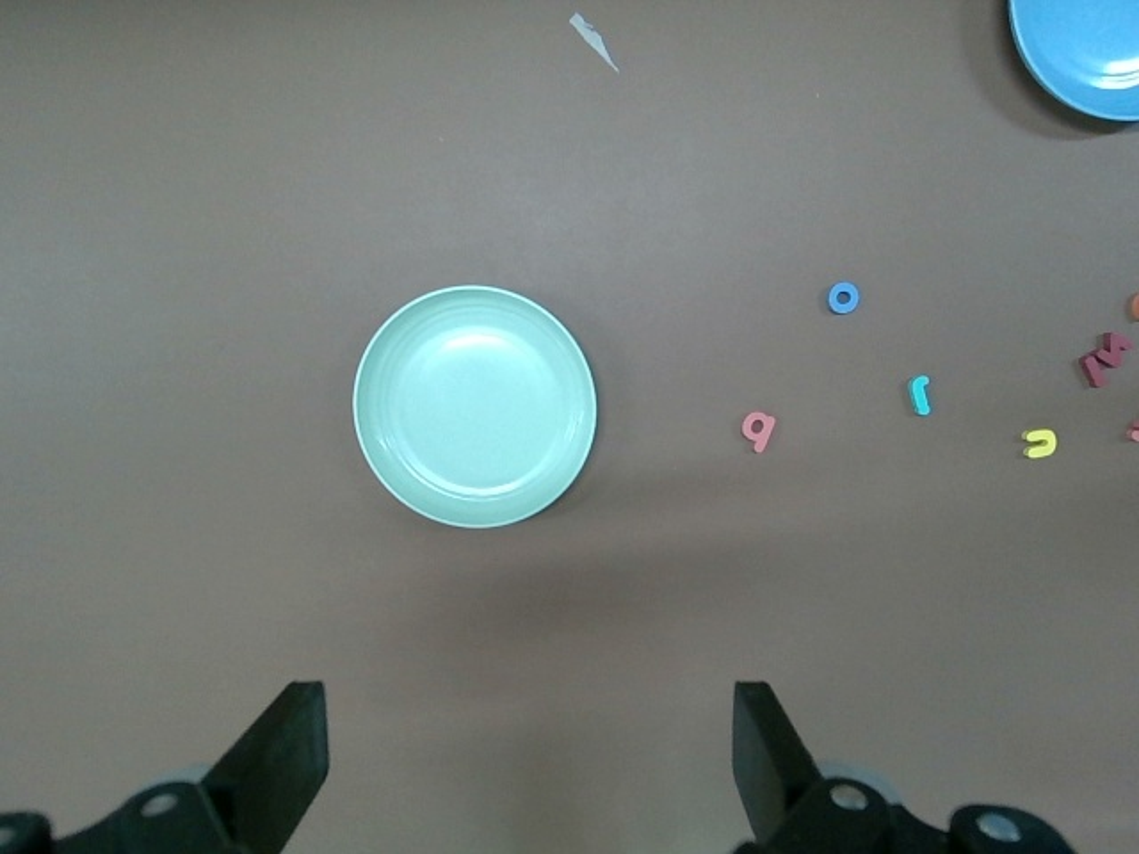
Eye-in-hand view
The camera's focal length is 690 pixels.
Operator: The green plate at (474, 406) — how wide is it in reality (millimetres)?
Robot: 198
